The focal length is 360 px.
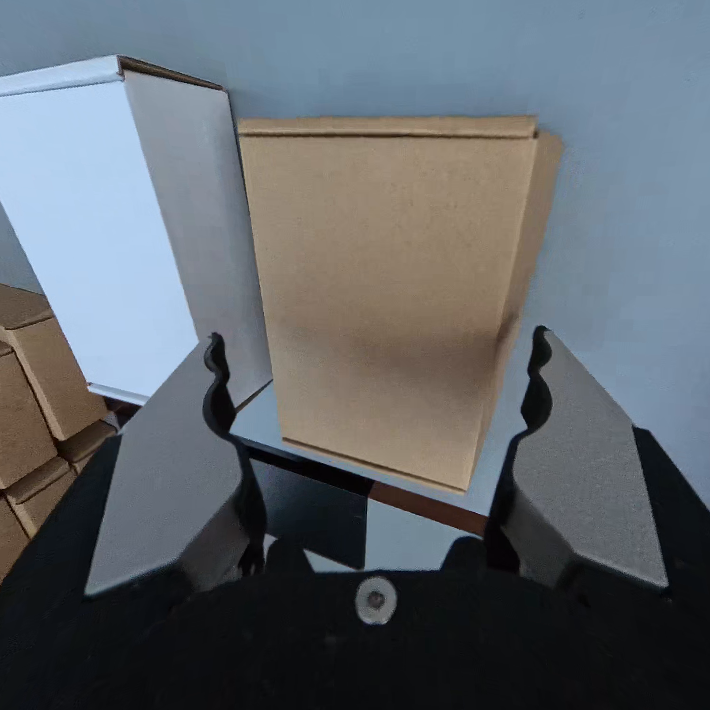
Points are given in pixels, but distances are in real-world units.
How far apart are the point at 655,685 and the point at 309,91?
0.199 meters

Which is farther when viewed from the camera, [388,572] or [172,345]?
[172,345]

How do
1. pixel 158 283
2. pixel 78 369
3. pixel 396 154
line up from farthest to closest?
pixel 78 369 → pixel 158 283 → pixel 396 154

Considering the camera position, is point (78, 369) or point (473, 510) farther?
point (78, 369)

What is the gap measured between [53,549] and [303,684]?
0.050m

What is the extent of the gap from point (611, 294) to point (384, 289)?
96mm

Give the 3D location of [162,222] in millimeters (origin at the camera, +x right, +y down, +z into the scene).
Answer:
(-78, -55, 153)

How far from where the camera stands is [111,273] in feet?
0.593

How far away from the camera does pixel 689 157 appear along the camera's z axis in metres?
0.113

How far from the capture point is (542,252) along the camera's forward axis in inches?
5.68

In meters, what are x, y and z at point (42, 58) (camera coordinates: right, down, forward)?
(-0.165, -0.159, 0.203)

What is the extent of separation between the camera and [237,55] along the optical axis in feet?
0.526

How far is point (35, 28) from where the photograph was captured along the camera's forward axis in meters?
0.197

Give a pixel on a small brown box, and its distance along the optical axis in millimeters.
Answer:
(385, 286), 133 millimeters

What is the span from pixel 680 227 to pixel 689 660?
0.139 m

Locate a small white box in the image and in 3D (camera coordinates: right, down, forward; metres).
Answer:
(96, 222), at (-0.115, -0.060, 0.169)

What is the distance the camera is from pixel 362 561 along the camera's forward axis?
0.301 meters

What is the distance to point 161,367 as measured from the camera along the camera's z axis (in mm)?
199

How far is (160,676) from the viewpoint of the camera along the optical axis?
0.150 feet
